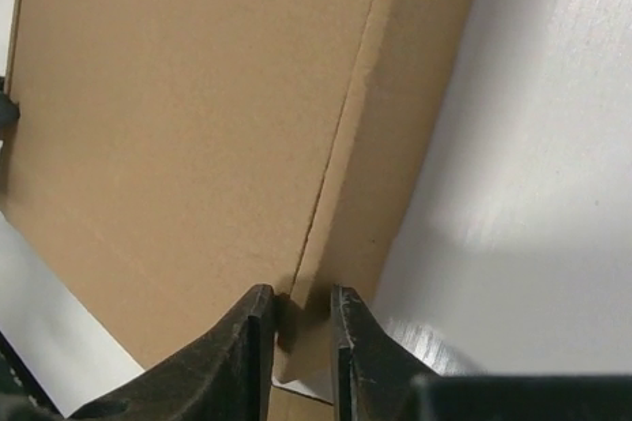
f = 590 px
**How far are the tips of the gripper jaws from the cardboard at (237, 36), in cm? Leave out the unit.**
7.1

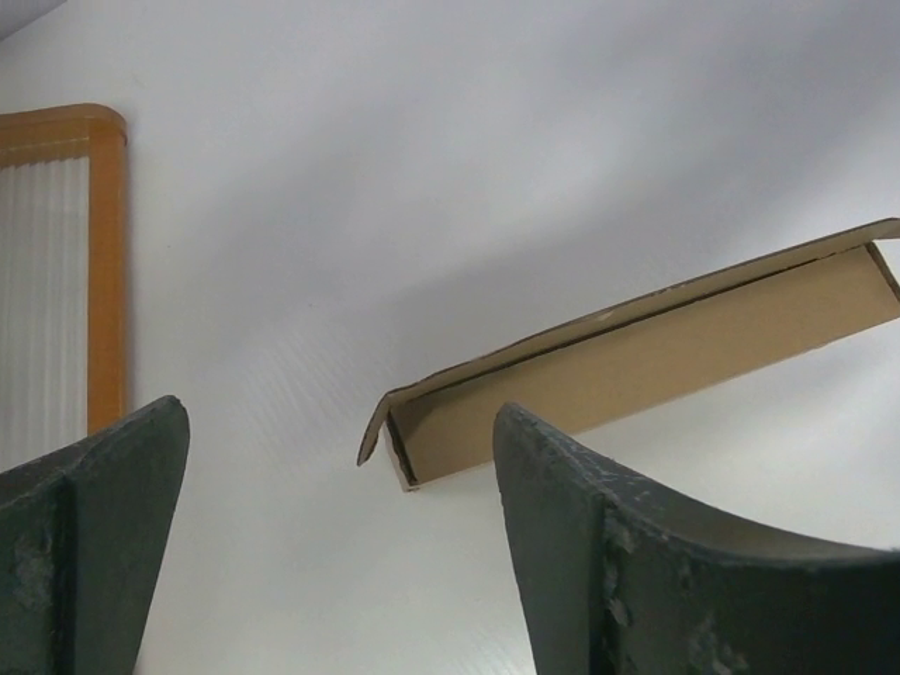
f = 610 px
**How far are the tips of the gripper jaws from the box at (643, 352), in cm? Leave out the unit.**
13.1

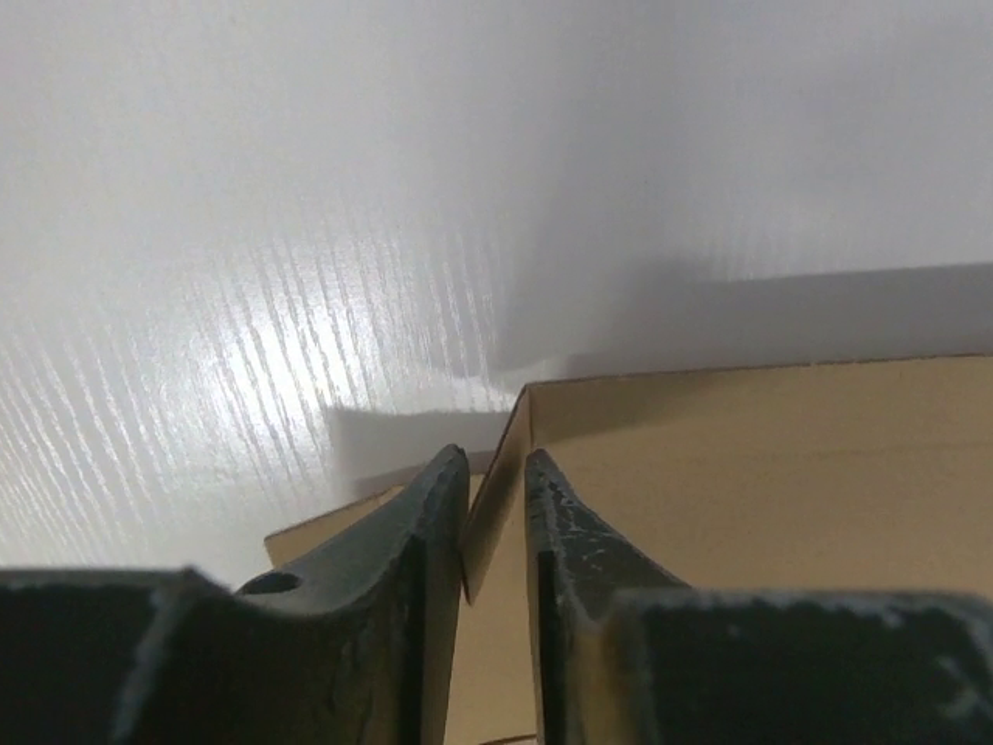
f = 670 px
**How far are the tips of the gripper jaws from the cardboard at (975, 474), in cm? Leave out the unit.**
13.1

